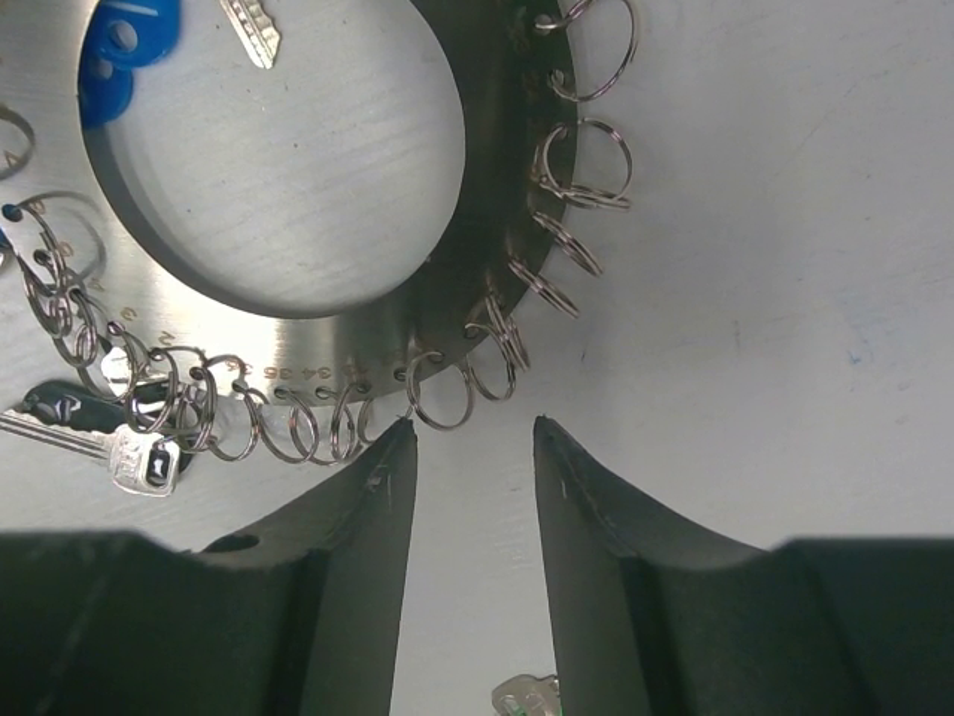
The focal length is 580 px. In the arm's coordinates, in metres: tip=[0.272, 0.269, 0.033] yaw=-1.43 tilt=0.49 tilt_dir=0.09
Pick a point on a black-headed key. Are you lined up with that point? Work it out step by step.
Black-headed key: at (91, 425)
Spot straight below the gripper: (472, 396)
Gap right in the picture: about -0.112 m
Gap up in the picture: about -0.007 m
Picture right, in the arm's axes = (cos(yaw), sin(yaw)) = (cos(-1.43), sin(-1.43)) = (0.140, -0.990)
Picture up, in the arm's axes = (-sin(yaw), cos(yaw)) = (0.990, 0.140)
Move = gap right * picture right + gap up * picture up = -0.112 * (0.140, -0.990) + (-0.007) * (0.990, 0.140) = (-0.023, 0.110) m
Target = tip + move = (0.272, 0.269) + (-0.023, 0.110) = (0.249, 0.379) m
Length of the move = sqrt((-0.023)^2 + 0.110^2) = 0.112 m
Lined up (within 0.02 m)? 0.112 >= 0.02, so no
